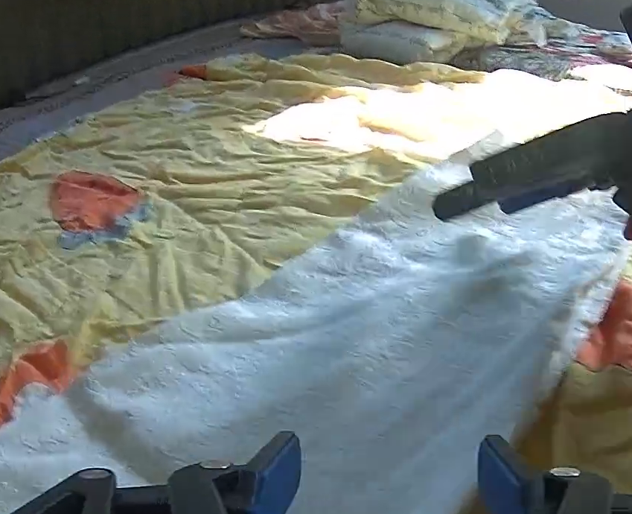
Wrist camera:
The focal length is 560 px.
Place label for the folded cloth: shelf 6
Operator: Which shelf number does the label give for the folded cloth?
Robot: Shelf 6
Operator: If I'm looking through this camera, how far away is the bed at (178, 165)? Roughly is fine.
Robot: 58 cm.
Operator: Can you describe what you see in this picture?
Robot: A white textured cloth is spread over a wrinkled yellow sheet with orange patches, with folded bedding at the back and dark gripper parts at the edges.
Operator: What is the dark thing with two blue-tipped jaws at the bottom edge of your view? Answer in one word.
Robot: Gripper
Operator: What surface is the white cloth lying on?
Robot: A bed with a yellow cover
